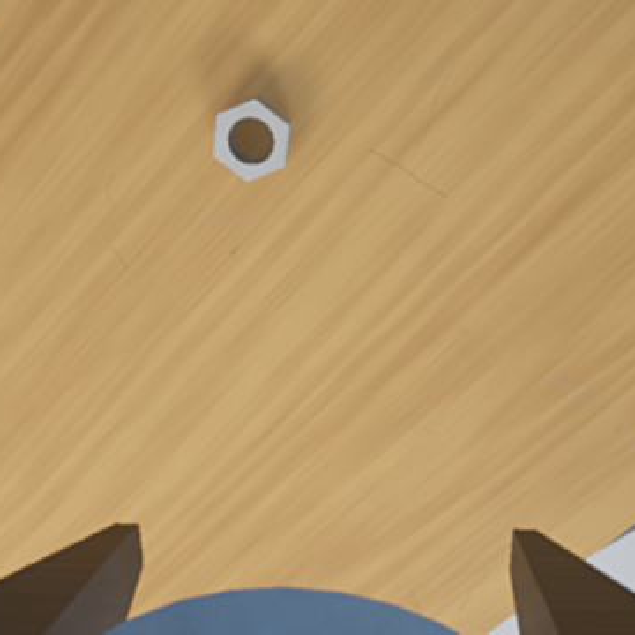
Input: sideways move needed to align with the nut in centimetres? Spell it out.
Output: left by three centimetres
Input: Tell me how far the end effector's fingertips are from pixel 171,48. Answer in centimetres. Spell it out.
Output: fourteen centimetres
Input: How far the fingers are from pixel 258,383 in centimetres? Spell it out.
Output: ten centimetres
